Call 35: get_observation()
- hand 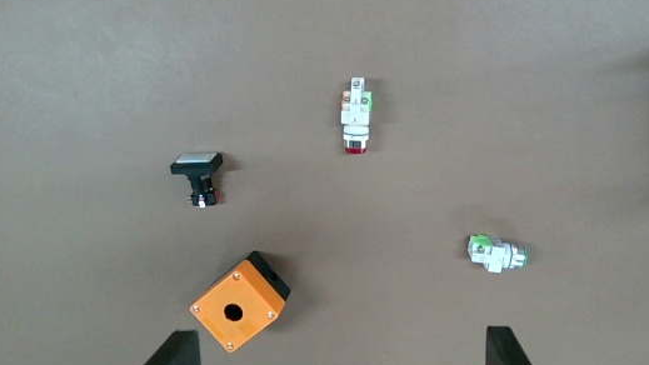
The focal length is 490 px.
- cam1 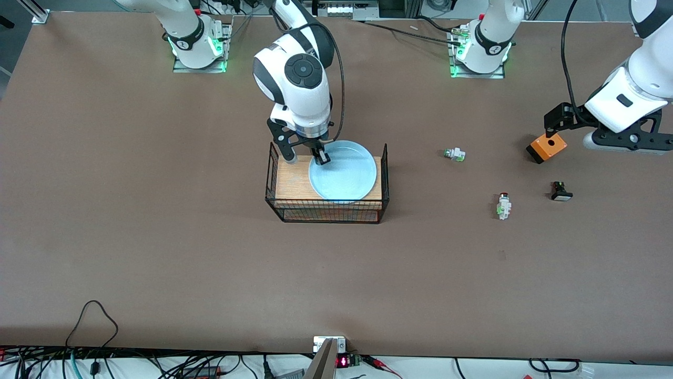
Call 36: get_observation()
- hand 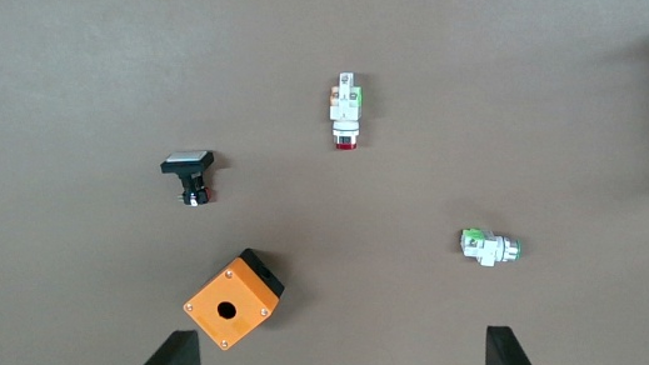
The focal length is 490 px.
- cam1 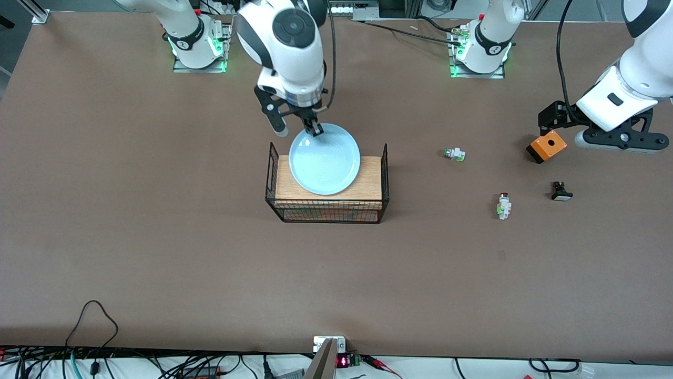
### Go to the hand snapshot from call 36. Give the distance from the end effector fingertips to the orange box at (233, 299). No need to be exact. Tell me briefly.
roughly 416 mm

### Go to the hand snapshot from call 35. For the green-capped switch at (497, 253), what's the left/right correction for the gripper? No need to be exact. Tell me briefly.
143 mm right or so.

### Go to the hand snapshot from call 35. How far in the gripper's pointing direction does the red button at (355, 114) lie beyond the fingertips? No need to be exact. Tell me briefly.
Looks like 365 mm.

